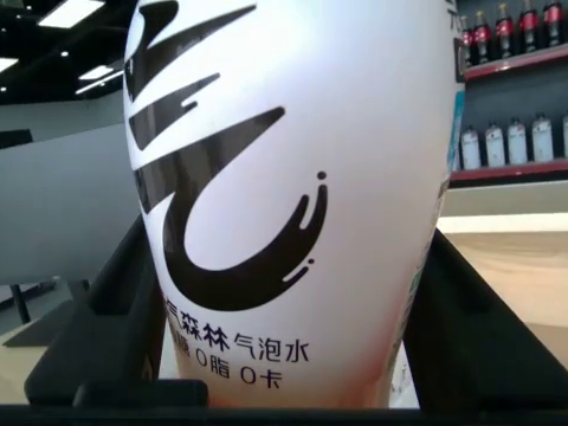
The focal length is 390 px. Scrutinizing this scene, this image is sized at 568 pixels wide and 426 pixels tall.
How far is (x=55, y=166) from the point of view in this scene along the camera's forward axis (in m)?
0.728

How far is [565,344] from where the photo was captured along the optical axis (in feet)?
1.620

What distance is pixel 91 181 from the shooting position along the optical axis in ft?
2.372

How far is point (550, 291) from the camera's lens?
0.484 m

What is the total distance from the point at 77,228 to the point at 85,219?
28 mm

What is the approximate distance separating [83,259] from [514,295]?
0.716 m

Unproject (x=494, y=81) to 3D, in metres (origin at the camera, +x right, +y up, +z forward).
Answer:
(0.950, 0.600, 1.835)

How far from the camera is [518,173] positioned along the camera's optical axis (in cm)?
172.5

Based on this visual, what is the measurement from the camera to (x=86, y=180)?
72.4cm

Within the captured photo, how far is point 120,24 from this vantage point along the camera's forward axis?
4.559 meters

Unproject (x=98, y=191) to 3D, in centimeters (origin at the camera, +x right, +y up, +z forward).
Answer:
(-35.9, 4.2, 72.0)

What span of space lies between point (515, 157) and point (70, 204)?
178.7cm

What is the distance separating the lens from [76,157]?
2.358 feet

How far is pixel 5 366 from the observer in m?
0.649

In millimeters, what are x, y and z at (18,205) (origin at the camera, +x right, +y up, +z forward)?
(-549, 16, 750)
